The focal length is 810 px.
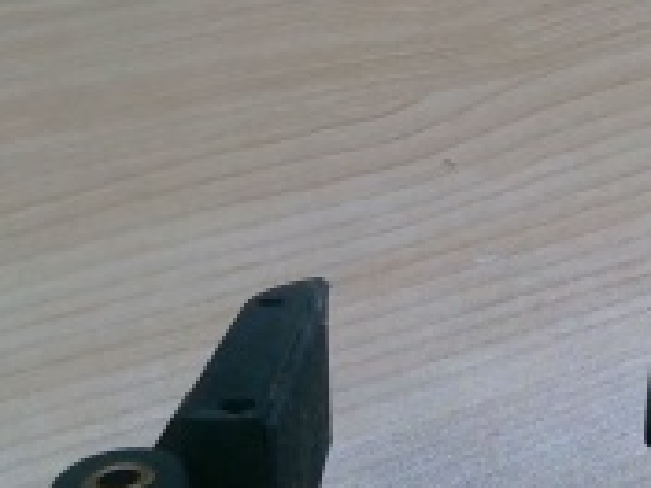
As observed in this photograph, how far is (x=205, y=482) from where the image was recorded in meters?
0.076

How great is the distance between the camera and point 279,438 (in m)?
0.077

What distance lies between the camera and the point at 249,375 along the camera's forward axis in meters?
0.082

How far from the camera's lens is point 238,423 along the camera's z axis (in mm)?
75
